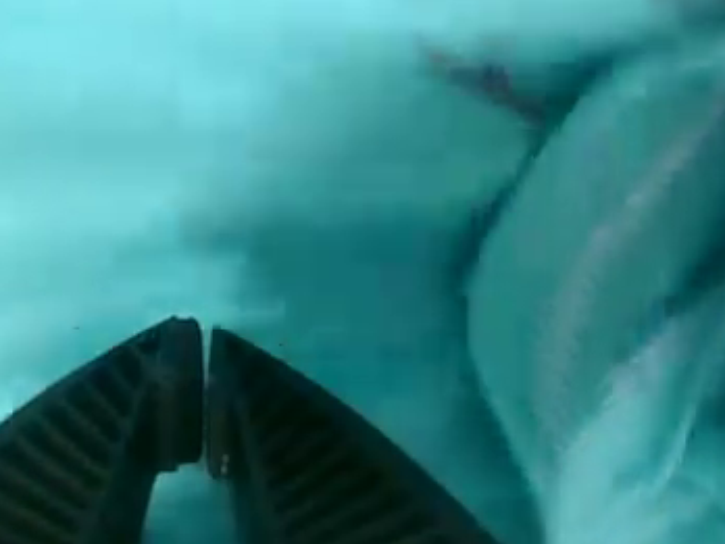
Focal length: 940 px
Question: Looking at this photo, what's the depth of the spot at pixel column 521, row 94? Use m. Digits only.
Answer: 0.118

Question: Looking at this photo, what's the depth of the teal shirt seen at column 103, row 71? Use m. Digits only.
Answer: 0.113

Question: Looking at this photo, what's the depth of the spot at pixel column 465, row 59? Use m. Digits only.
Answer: 0.115

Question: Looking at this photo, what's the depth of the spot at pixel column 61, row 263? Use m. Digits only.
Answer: 0.125

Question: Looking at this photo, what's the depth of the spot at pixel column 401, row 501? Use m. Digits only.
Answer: 0.099

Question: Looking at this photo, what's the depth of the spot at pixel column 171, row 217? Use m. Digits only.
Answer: 0.123

